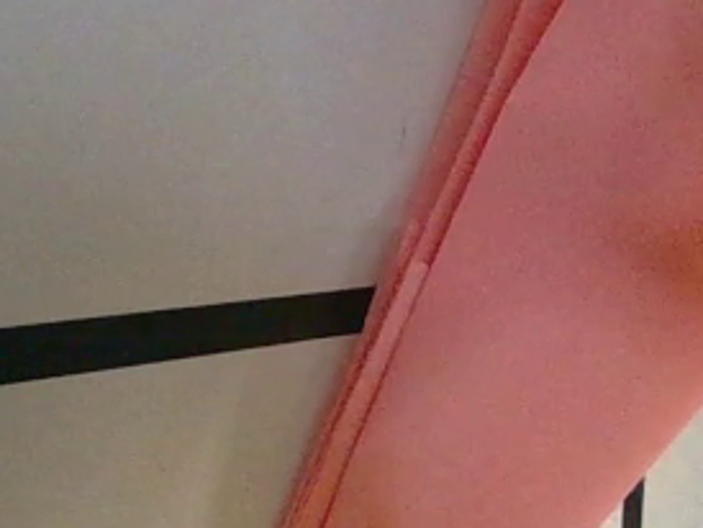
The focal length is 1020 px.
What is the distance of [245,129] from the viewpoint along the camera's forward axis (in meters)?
0.08

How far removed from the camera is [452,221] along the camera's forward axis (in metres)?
0.09

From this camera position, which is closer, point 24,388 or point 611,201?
point 24,388

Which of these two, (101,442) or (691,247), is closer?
(101,442)

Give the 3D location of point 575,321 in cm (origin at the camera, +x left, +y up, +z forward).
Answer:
(-2.3, -0.6, 10.1)

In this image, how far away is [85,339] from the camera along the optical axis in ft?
0.24

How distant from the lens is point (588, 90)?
9.8 cm

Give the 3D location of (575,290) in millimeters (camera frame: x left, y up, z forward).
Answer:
(-22, -3, 101)

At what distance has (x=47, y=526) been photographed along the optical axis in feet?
0.24

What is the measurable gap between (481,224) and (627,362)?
2.4 cm

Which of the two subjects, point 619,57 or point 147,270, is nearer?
point 147,270

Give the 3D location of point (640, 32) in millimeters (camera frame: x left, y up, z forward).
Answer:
(-28, 23, 99)

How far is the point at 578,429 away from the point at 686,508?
0.03 m

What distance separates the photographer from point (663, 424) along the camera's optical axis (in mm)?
109

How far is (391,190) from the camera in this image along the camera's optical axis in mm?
90

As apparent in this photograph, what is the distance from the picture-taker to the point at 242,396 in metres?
0.08

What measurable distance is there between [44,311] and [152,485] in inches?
0.66

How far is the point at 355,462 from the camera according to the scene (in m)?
0.09
